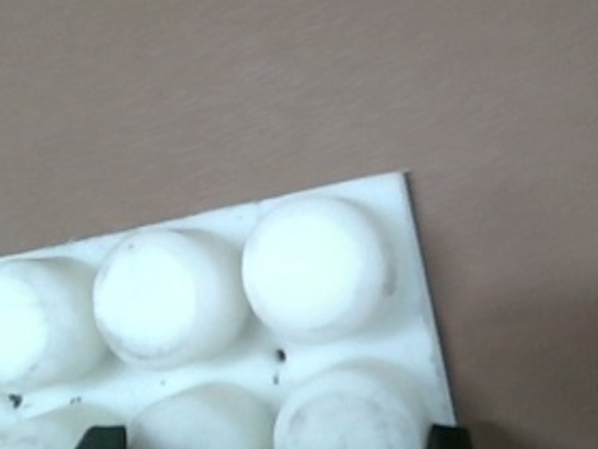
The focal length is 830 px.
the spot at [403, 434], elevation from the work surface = 0.7 inches
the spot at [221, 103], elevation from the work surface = 0.0 inches
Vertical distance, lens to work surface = 6.4 inches
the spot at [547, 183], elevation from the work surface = 0.0 inches
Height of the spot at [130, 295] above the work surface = 1.0 inches
